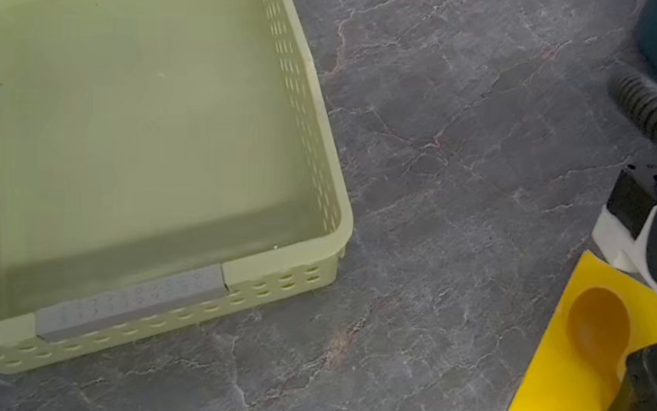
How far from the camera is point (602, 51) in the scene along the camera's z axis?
16.05 inches

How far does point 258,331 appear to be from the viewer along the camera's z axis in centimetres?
31.8

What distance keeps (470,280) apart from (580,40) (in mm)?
222

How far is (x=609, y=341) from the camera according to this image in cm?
30.1

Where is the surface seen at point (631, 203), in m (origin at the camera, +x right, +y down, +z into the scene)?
(0.151, -0.001, 0.241)

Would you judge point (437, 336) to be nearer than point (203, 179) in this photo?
Yes

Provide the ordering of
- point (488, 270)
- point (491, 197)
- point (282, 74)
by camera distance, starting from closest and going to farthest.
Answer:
point (488, 270) < point (491, 197) < point (282, 74)

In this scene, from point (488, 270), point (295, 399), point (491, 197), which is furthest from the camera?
point (491, 197)

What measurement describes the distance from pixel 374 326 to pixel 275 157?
128 millimetres

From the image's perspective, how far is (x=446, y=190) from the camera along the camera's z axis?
0.36m

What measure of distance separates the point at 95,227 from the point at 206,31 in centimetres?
15.9

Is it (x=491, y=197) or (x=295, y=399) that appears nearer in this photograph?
(x=295, y=399)

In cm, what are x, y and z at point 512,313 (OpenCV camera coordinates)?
(11.9, 6.5, 31.6)

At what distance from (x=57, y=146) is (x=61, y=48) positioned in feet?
0.26

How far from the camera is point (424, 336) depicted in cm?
31.3

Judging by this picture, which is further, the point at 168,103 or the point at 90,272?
the point at 168,103

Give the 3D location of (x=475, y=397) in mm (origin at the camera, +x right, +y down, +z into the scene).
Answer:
(89, 108, 295)

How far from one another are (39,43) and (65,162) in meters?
0.10

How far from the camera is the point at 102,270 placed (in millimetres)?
335

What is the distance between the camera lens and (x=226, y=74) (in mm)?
396

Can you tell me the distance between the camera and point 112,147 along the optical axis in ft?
1.22

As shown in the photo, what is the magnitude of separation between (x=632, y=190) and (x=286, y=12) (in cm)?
21.3

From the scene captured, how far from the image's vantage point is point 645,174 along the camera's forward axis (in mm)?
243
